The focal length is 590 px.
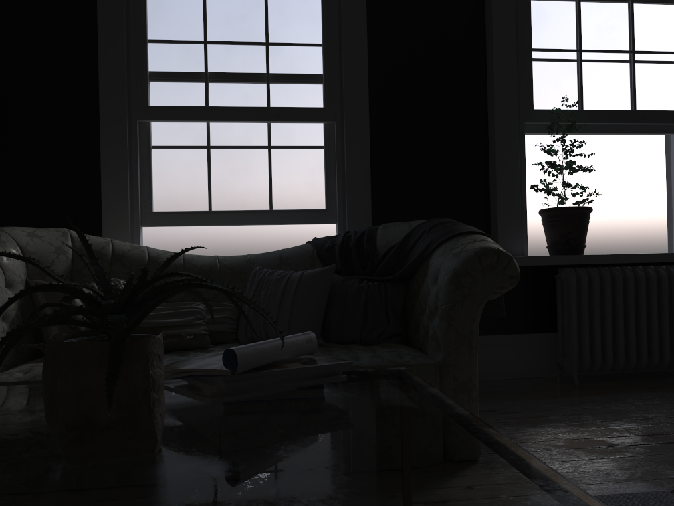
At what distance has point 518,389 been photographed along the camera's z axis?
4.03 metres

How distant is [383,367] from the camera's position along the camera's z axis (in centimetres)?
267

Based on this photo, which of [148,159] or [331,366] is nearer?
[331,366]

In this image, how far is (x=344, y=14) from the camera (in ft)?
13.9

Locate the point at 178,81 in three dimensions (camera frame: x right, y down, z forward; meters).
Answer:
(-1.09, -1.19, 4.13)

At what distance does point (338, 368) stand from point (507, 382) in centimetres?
324

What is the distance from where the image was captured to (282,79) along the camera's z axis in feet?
13.8

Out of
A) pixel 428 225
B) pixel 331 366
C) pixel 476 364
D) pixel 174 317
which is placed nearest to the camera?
pixel 331 366

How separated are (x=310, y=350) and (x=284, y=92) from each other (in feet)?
10.2

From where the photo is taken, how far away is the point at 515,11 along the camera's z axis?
4394 millimetres

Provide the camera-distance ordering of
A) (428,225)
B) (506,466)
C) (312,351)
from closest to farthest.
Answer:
(506,466) → (312,351) → (428,225)

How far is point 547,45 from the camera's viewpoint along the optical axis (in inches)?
176

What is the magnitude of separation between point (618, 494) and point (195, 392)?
1711 mm

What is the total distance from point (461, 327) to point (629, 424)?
47.3 inches

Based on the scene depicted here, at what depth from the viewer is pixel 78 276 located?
3.35 m

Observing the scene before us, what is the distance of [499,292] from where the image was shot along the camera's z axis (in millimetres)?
2727

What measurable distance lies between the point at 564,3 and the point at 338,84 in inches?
72.7

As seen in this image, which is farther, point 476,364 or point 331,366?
point 476,364

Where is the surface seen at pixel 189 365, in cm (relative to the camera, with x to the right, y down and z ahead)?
(-32, 24, 128)

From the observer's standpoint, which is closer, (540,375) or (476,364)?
(476,364)

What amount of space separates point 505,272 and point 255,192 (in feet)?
6.88

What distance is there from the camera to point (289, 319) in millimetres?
3156

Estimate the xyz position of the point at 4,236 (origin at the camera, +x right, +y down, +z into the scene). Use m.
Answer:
(-1.72, -0.08, 3.07)
